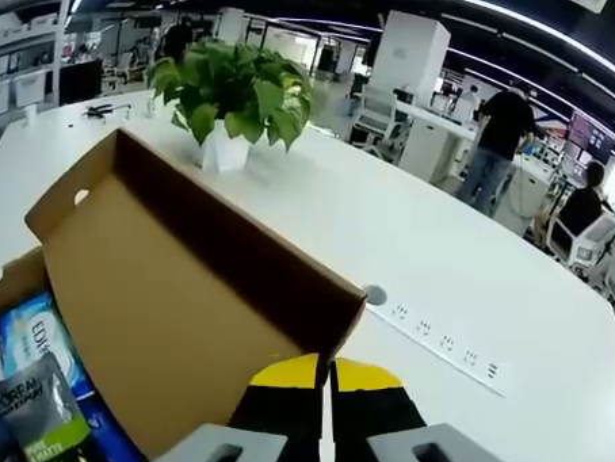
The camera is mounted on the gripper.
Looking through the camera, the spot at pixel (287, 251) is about 0.147 meters away.
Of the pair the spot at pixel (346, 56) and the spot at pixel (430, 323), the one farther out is the spot at pixel (346, 56).
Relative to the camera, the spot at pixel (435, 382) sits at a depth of 0.287 meters.
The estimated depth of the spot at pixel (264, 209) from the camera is 0.534 meters.
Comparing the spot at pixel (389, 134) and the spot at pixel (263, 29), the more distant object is the spot at pixel (263, 29).
